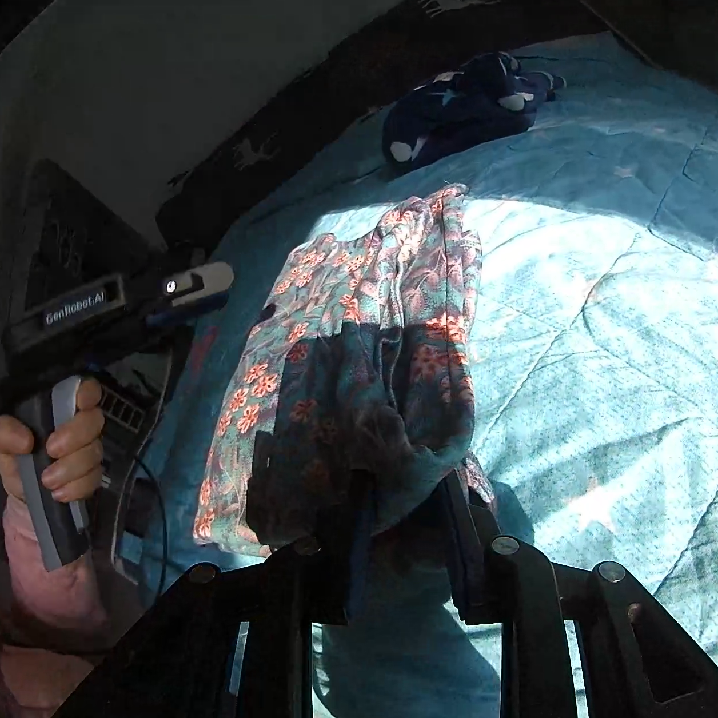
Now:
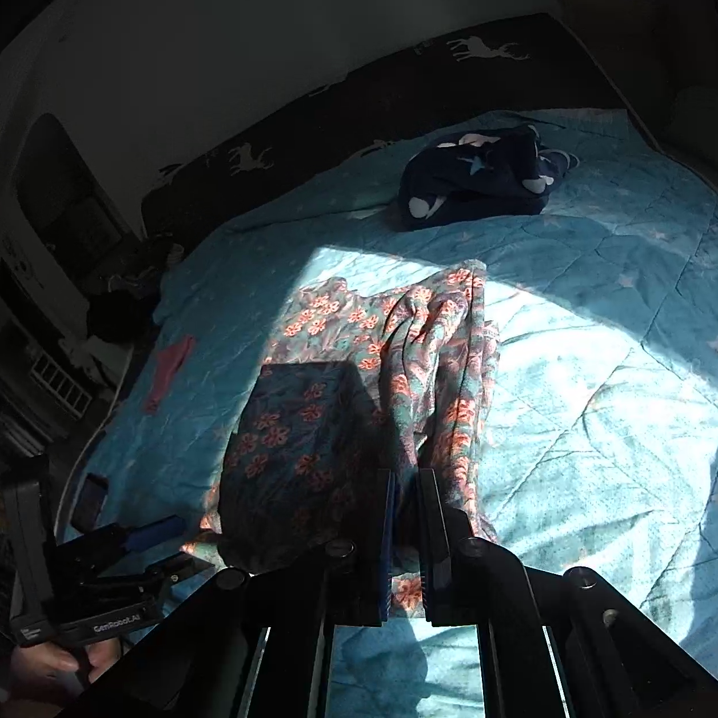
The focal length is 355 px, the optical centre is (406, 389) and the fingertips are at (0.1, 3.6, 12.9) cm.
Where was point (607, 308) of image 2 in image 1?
[604, 199]
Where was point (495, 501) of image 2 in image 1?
[481, 424]
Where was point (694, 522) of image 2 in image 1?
out of view
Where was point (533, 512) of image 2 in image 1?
[525, 433]
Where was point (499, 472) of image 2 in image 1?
[485, 390]
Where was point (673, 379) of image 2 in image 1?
[693, 260]
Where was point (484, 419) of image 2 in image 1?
[467, 333]
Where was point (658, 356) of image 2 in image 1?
[671, 238]
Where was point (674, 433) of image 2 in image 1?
[704, 319]
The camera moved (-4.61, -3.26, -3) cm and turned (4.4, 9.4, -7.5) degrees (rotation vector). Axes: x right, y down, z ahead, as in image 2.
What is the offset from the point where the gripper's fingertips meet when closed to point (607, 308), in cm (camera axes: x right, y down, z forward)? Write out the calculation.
Same point in image 1: (604, 199)
Lens distortion: too large to triangulate
Estimated depth: about 25.1 cm
Right of the camera: about 16.5 cm
Down from the camera: about -6.6 cm
From the fingertips = (right, down, depth) - fingertips = (16.5, -6.6, 25.1) - (0.1, 3.6, 12.9) = (16.4, -10.2, 12.2) cm
If I closed now, would that point be between the fingertips? no
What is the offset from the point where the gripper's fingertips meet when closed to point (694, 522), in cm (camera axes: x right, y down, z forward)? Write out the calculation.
Same point in image 1: out of view, so can't triangulate
Estimated depth: about 13.6 cm
Right of the camera: about 15.8 cm
Down from the camera: about 7.3 cm
From the fingertips = (right, down, depth) - fingertips = (15.8, 7.3, 13.6) - (0.1, 3.6, 12.9) = (15.7, 3.7, 0.7) cm
If I closed now, would that point be between the fingertips? no
